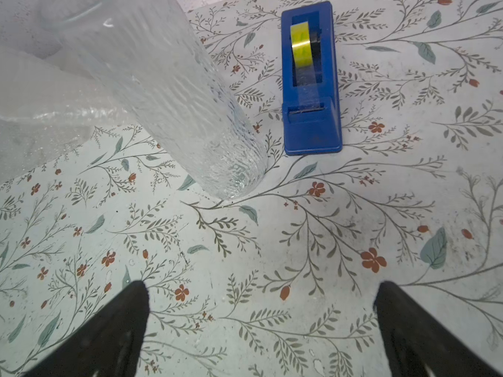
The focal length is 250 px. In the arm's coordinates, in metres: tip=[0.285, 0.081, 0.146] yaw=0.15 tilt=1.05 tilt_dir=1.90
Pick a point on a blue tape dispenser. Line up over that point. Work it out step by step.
Blue tape dispenser: at (311, 95)
Spot straight below the gripper: (312, 311)
Error right in the picture ≈ 0.024 m
Error up in the picture ≈ 0.155 m
Picture right, in the arm's axes = (cos(yaw), sin(yaw)) = (cos(0.15), sin(0.15)) = (0.989, 0.149)
Picture up, in the arm's axes = (-sin(yaw), cos(yaw)) = (-0.149, 0.989)
Move = error right · picture right + error up · picture up = 0.024 · (0.989, 0.149) + 0.155 · (-0.149, 0.989) = (0.001, 0.157) m
Target = tip + move = (0.285, 0.081) + (0.001, 0.157) = (0.286, 0.238) m
Distance to move = √(0.001² + 0.157²) = 0.157 m
Lined up to begin with (within 0.02 m)? 0.157 ≥ 0.02, so no
